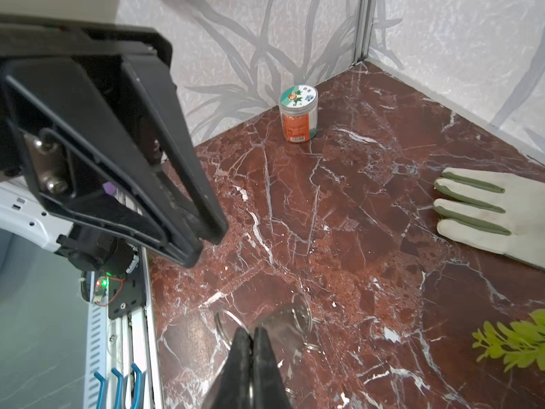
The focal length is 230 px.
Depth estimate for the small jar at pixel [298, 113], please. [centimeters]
Measured from the camera, the small jar at pixel [298, 113] is 49.8 cm away.
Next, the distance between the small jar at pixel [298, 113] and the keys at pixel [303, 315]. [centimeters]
The small jar at pixel [298, 113] and the keys at pixel [303, 315] sit about 36.6 cm from each other.
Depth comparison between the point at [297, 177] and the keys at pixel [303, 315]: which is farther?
From the camera's viewpoint, the farther of the point at [297, 177] and the keys at pixel [303, 315] is the point at [297, 177].
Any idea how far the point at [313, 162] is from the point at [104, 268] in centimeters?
The distance separating the point at [313, 162] and the point at [104, 268] is roughly 45.7 cm.
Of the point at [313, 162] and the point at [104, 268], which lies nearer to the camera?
Of the point at [313, 162] and the point at [104, 268], the shallower in depth is the point at [104, 268].
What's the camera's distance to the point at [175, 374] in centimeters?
Measured from the camera, the point at [175, 374] is 34.1 cm away.
